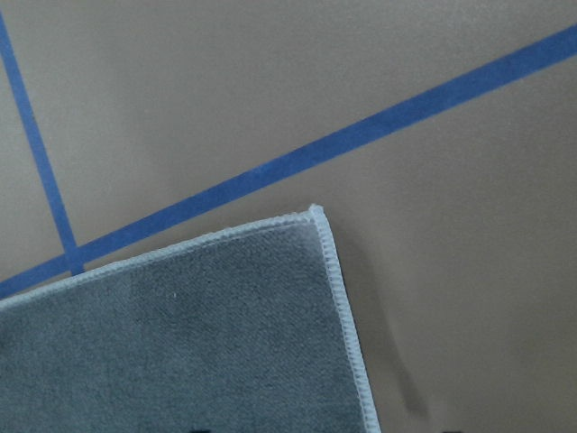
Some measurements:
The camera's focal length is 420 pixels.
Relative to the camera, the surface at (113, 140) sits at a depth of 0.220 m.
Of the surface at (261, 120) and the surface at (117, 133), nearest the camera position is the surface at (261, 120).
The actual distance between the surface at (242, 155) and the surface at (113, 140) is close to 0.077 m.
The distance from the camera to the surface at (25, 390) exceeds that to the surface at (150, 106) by 0.034 m.
